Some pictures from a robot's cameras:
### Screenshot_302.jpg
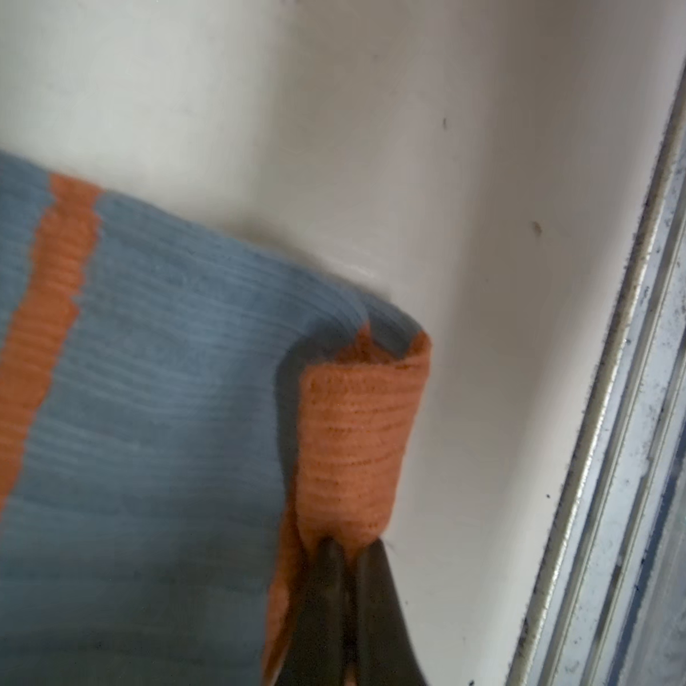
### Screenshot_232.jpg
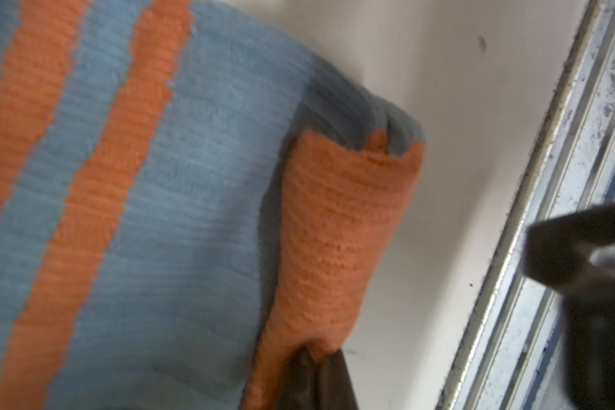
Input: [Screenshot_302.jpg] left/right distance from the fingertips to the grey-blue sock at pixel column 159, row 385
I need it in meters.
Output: 0.036 metres to the left
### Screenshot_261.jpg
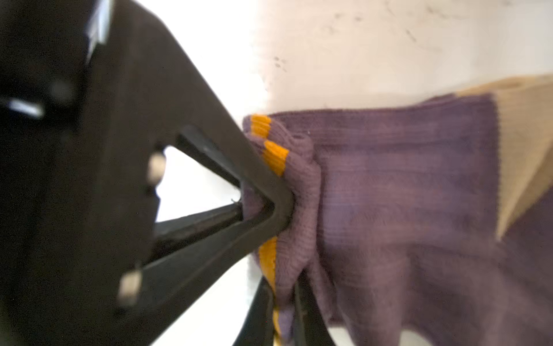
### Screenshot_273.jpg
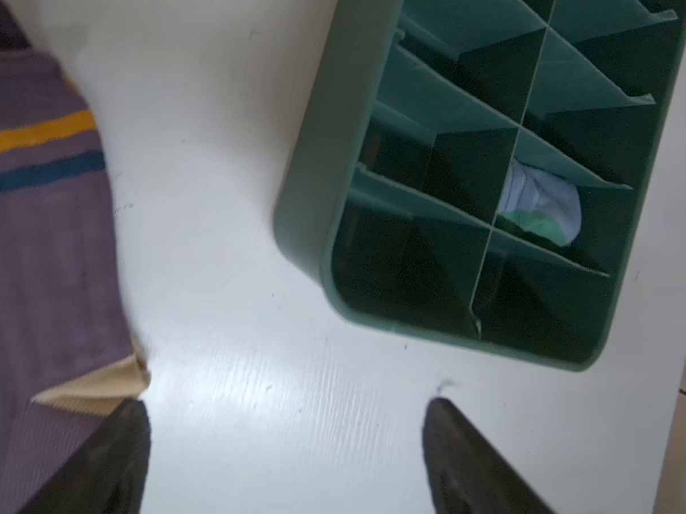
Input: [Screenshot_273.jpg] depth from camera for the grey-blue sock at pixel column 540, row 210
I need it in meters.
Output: 0.258 metres
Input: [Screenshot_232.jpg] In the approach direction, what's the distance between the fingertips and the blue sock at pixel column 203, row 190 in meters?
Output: 0.008 metres
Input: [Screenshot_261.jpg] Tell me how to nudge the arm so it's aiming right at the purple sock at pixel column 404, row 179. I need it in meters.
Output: 0.055 metres to the right, then 0.044 metres up
